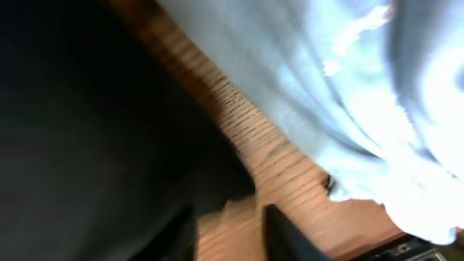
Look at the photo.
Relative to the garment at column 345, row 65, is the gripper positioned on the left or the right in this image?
left
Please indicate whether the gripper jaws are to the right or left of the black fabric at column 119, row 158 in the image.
right
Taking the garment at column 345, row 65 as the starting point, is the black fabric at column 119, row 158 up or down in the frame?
down
